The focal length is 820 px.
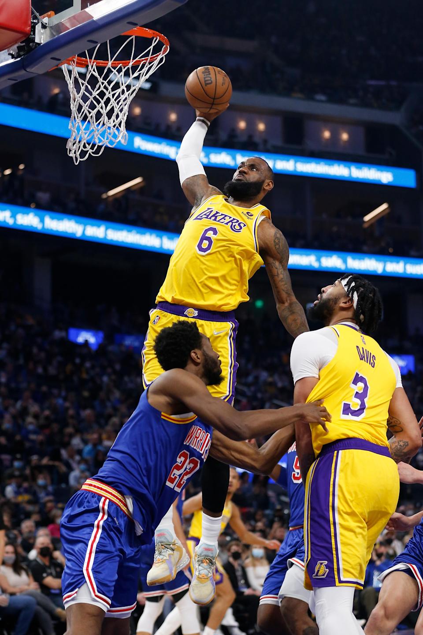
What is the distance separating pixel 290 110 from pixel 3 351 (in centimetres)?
1606

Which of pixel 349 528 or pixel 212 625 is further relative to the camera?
pixel 212 625

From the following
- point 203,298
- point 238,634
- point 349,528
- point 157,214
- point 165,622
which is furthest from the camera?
point 157,214

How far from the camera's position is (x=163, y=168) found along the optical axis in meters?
30.1

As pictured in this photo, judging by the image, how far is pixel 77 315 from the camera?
26781mm

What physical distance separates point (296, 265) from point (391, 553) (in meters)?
16.2

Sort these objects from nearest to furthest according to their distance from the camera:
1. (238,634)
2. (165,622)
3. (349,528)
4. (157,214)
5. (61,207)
(349,528)
(165,622)
(238,634)
(61,207)
(157,214)

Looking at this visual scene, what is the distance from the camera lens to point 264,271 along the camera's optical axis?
28.4 meters

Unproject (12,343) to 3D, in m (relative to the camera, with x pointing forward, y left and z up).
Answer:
(21.91, 5.30, -0.69)

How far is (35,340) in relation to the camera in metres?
22.8

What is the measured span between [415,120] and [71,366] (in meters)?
18.7

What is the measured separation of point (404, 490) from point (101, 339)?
11.4 m

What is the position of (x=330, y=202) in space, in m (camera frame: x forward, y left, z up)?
(34.03, -4.93, 4.77)

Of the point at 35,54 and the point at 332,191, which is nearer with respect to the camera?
the point at 35,54

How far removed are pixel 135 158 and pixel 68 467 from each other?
1478 cm

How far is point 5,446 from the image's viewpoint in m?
16.5

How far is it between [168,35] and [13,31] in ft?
91.8

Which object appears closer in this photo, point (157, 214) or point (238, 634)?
point (238, 634)

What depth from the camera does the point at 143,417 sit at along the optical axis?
4.39m

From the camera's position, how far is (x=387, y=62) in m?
35.4

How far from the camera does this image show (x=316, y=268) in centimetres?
2791

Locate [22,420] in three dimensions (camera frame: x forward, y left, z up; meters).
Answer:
(18.50, 4.25, -2.30)

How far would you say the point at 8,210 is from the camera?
23.0m
